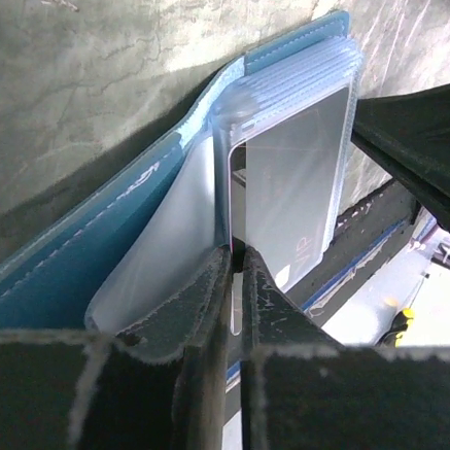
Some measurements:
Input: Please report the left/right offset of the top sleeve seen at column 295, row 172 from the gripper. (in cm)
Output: Roughly 1.8 cm to the right.
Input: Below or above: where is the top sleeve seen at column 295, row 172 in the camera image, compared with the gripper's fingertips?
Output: In the camera image, the top sleeve seen at column 295, row 172 is above the gripper's fingertips.
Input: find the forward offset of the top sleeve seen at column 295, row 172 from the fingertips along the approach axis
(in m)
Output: Around 0.022 m to go.
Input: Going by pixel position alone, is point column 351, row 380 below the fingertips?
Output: Yes.
